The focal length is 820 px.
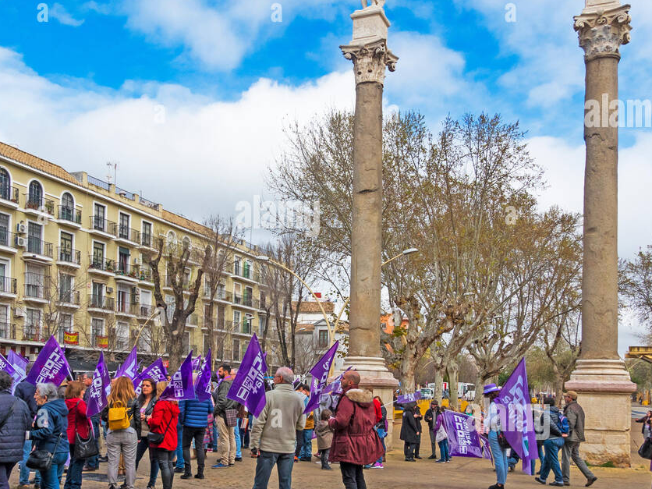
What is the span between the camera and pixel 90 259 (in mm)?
53697

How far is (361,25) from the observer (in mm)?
19460

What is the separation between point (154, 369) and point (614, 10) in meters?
12.3

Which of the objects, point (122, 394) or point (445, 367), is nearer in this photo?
point (122, 394)

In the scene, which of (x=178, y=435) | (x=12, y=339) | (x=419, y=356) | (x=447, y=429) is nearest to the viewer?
(x=178, y=435)

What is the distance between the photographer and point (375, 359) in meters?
18.1

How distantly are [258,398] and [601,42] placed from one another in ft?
38.3

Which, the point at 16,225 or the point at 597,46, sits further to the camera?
the point at 16,225

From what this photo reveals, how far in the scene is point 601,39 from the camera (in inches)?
718

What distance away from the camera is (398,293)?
1176 inches

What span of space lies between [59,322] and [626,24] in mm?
37438

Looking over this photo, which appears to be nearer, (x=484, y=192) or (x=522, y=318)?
(x=484, y=192)

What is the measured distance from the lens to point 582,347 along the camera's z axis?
18.2 metres

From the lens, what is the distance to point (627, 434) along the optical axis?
16.8m

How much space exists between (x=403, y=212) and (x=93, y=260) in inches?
1222

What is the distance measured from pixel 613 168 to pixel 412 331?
30.6 ft

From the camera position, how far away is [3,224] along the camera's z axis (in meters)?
45.4

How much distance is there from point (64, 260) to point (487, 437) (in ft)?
136

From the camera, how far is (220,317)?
66431mm

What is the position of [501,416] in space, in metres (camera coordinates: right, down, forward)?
(2.69, 2.66, 12.84)

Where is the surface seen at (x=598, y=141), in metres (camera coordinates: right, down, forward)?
(5.80, -2.20, 17.97)

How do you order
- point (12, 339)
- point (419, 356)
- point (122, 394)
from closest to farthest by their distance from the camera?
point (122, 394)
point (419, 356)
point (12, 339)

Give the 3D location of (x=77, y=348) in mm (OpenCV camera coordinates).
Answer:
(-14857, 6209, 48433)
